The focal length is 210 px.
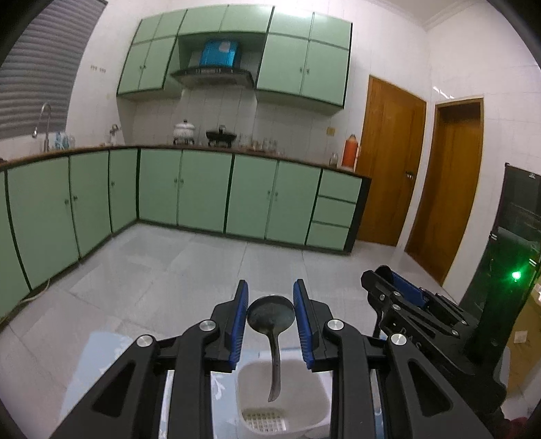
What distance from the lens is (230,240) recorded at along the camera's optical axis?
1.84 m

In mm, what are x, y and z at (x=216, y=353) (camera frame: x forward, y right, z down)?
(65, -20, 49)

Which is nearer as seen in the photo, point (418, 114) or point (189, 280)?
point (189, 280)

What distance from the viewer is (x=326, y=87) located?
5.013 feet

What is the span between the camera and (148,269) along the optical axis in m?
1.19

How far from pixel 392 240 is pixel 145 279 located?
2.73 metres

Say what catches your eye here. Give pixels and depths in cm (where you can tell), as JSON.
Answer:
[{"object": "tiled floor", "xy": [201, 265], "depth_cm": 137.7}, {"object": "dark appliance", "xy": [515, 265]}, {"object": "dull metal spoon", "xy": [271, 320], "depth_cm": 10.7}, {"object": "white plastic utensil holder", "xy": [313, 395], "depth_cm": 12.6}]

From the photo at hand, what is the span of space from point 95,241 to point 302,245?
1760 mm

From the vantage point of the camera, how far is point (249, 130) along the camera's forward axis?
2.06 m

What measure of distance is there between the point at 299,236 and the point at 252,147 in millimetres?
895

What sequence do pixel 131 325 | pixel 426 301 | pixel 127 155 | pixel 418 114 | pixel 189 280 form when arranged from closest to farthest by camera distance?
1. pixel 426 301
2. pixel 131 325
3. pixel 189 280
4. pixel 127 155
5. pixel 418 114

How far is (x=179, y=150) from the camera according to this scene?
1.63 metres

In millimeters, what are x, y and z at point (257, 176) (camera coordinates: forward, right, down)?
(1698, -102, -348)

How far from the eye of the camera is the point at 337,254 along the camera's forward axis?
1910 mm

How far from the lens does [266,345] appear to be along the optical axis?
82.2 cm

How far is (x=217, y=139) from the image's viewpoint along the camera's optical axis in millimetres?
1824

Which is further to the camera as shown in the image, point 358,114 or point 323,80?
point 358,114

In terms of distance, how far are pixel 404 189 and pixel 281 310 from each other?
272.4 centimetres
